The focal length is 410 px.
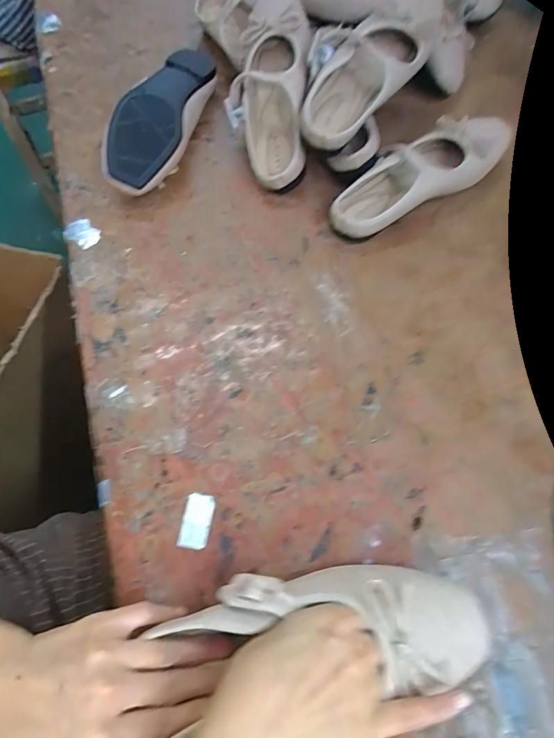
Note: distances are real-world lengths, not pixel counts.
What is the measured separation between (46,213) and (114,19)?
85.5 cm

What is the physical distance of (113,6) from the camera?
64.4 cm

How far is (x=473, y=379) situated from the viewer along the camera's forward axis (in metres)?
0.39

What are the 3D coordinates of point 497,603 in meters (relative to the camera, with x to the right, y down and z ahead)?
(0.169, 0.180, 0.315)

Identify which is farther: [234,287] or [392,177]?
[392,177]

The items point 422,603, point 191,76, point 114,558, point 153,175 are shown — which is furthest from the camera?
point 191,76

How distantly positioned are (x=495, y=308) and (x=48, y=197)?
1355 millimetres

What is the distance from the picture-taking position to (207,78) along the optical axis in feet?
1.74

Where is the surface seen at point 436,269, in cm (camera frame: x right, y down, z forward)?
(17.3, -10.8, 44.6)

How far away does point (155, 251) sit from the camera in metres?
0.46

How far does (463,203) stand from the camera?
1.595ft

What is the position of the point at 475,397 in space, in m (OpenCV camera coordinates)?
(0.186, 0.027, 0.386)

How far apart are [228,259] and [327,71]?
0.720ft

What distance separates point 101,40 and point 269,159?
14.40 inches

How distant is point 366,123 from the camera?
0.44 m

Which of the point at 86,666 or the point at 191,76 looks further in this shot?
the point at 191,76

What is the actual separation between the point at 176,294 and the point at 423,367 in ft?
0.85

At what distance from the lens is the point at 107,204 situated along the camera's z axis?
0.48 metres

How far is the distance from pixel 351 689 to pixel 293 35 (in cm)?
61.6

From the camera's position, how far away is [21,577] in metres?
0.37

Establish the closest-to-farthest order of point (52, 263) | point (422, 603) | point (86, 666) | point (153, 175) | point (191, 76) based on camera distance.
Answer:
point (86, 666) → point (422, 603) → point (153, 175) → point (191, 76) → point (52, 263)

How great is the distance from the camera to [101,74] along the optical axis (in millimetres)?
569

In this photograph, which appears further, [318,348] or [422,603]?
[318,348]
